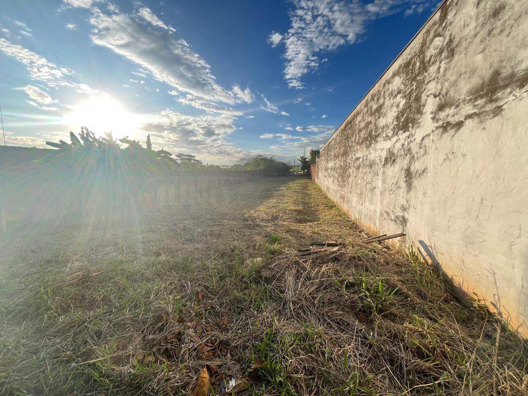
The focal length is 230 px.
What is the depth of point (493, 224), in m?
2.557
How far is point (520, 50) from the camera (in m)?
2.363
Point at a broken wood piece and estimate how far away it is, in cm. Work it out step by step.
Position in the image: (446, 277)
Endpoints: (418, 241), (470, 307)
Apparent size = sqrt((470 - 418)**2 + (307 - 241)**2) = 84 px
True size ~ 111.8 cm
Distance = focal length * true size / apparent size = 230 * 111.8 / 84 = 306.1 cm
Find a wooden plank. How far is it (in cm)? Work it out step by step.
Position in the image: (385, 237)
Endpoints: (363, 242), (405, 234)
Apparent size = sqrt((405 - 363)**2 + (242 - 234)**2) = 43 px
True size ~ 82.6 cm
Distance = focal length * true size / apparent size = 230 * 82.6 / 43 = 441.8 cm
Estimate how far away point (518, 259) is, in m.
2.360
